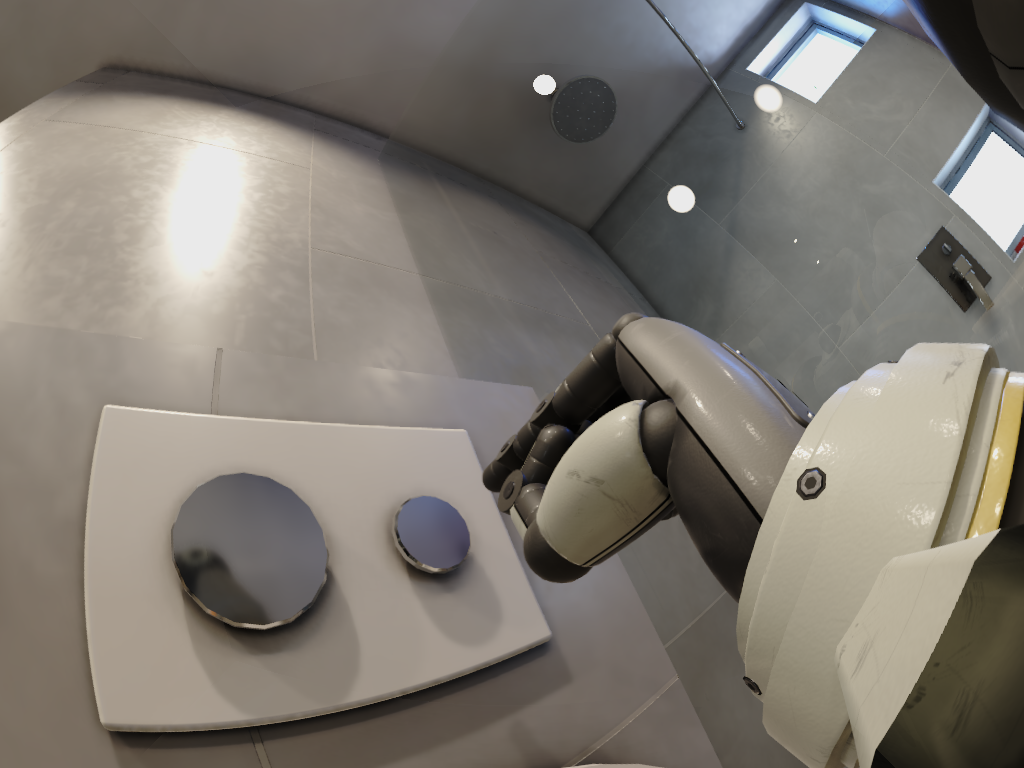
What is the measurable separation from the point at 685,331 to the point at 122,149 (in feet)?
2.615

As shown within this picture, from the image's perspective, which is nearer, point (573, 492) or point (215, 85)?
point (573, 492)

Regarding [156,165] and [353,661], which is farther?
[156,165]

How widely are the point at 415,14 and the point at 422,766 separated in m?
1.366

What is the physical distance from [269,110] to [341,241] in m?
0.640

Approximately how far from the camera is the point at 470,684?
164mm

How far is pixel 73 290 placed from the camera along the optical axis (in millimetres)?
222

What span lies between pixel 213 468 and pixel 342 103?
118.7cm

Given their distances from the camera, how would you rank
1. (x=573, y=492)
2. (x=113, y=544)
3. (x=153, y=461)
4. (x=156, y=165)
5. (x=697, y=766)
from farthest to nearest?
(x=156, y=165) > (x=697, y=766) > (x=153, y=461) > (x=113, y=544) > (x=573, y=492)

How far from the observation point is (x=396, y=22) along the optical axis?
775mm

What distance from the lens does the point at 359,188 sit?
0.702 m

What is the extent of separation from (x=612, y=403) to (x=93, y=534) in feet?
0.713

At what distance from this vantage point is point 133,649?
0.269 ft

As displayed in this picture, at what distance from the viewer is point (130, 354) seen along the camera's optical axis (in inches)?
6.29

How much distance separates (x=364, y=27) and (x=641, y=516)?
126.9cm

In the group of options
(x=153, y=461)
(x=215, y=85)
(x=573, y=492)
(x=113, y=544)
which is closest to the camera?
(x=573, y=492)

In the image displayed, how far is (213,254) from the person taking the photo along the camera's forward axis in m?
0.372

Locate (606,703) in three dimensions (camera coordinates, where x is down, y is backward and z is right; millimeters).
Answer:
(194, -191, 57)

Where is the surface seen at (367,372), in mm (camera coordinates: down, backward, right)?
(-8, -270, -100)

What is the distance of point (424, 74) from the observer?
936mm

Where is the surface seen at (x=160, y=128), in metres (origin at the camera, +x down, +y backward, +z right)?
(-0.470, -0.446, -0.646)

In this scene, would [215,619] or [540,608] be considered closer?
[215,619]

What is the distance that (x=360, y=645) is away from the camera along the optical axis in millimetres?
144
